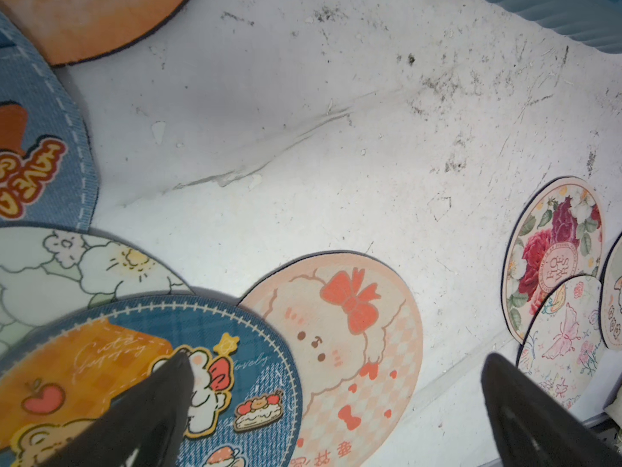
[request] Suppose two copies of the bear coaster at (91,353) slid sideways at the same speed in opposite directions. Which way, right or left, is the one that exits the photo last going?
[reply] Right
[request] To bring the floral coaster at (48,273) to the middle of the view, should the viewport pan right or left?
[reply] Left
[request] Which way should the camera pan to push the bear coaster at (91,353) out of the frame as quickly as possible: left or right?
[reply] Right
